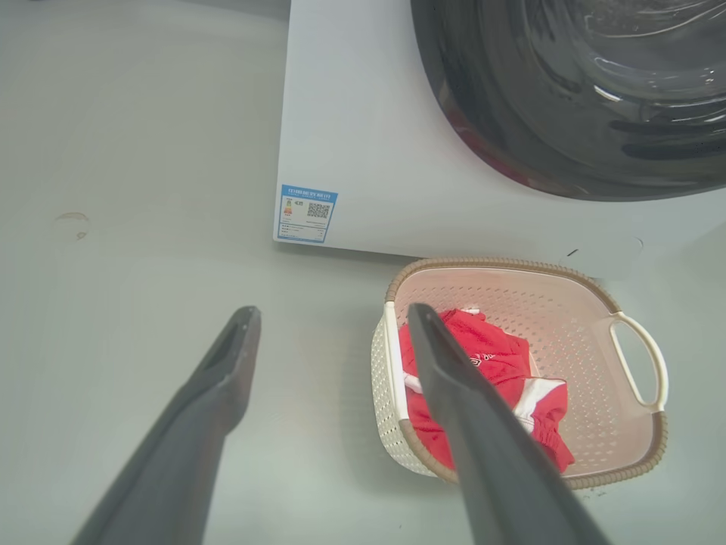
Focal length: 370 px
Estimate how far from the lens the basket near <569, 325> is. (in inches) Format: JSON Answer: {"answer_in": 19.6}
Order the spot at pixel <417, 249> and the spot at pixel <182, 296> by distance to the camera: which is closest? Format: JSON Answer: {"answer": "spot at pixel <182, 296>"}
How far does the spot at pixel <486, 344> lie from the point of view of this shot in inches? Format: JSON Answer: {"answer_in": 18.3}
